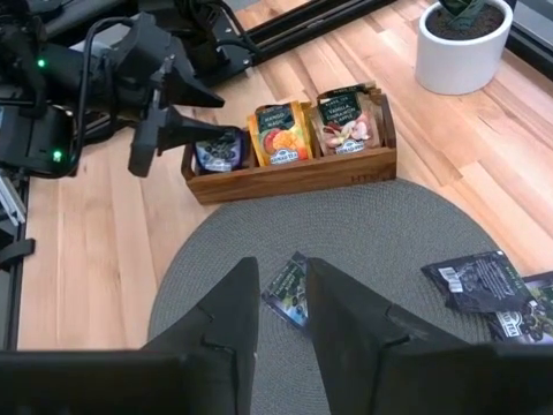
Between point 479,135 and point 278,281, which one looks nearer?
point 278,281

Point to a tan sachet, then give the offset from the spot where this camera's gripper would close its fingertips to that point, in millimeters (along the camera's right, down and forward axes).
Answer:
[346,115], offset (73, -119, 305)

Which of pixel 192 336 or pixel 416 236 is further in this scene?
pixel 416 236

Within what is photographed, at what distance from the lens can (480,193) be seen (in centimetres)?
40.9

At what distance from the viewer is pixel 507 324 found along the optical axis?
0.33m

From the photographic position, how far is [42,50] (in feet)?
1.05

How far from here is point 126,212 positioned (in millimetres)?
511

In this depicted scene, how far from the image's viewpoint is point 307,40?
2.024 feet

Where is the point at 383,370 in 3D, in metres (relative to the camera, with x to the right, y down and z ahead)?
(0.018, 0.027, 0.063)

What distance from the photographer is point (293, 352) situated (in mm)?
362

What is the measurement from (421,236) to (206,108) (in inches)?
14.74

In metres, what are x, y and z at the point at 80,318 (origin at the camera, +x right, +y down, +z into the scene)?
(-0.241, 0.136, 0.438)

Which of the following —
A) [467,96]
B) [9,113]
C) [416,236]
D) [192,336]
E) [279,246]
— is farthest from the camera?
[467,96]

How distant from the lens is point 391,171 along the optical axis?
42.5cm

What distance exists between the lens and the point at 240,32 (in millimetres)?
595

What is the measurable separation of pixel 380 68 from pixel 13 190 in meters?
0.59

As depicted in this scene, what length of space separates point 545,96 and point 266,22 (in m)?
0.42

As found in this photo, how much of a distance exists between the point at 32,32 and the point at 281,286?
1.085ft
